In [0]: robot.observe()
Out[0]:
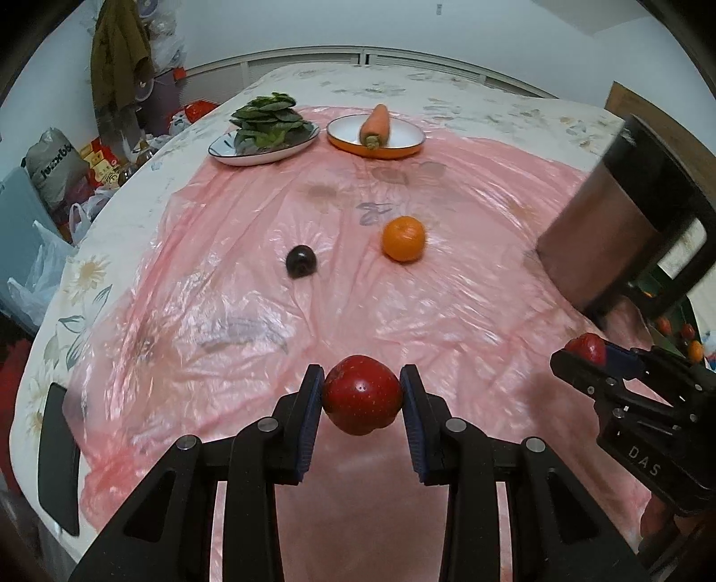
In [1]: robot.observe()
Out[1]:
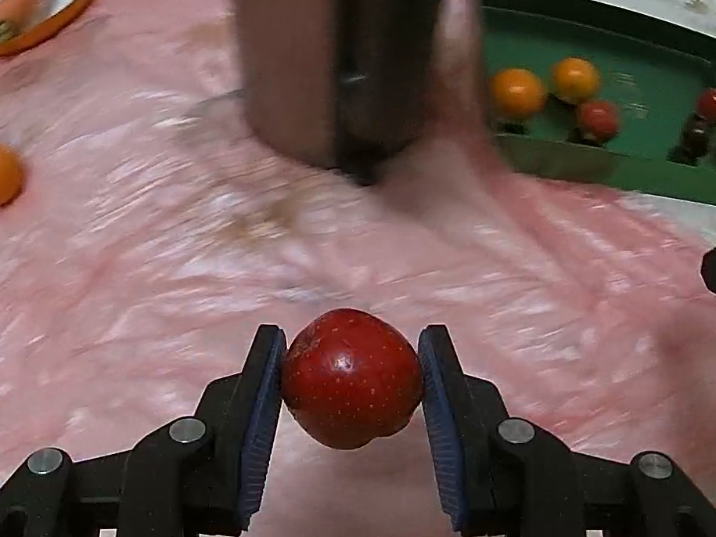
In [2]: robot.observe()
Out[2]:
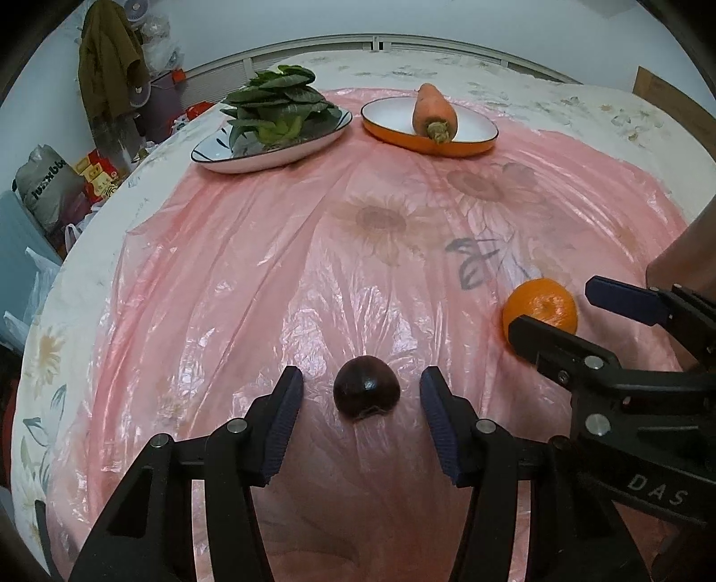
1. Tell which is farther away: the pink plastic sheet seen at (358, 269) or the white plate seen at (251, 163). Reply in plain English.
Checking the pink plastic sheet seen at (358, 269) against the white plate seen at (251, 163), the farther from the camera turns out to be the white plate.
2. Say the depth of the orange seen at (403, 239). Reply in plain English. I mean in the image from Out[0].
The camera sees the orange seen at (403, 239) at a depth of 24.5 cm.
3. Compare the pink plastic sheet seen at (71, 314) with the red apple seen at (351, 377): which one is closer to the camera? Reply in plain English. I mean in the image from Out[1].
Between the pink plastic sheet seen at (71, 314) and the red apple seen at (351, 377), the one closer to the camera is the red apple.
